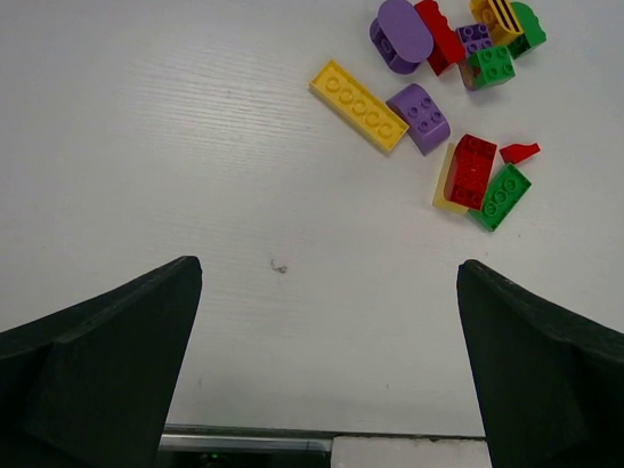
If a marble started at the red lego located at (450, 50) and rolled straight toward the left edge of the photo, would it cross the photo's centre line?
yes
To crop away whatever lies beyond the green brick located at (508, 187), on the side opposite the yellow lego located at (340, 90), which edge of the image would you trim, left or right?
right
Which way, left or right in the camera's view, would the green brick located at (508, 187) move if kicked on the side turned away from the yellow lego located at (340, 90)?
left
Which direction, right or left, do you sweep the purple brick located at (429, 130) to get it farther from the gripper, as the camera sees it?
right
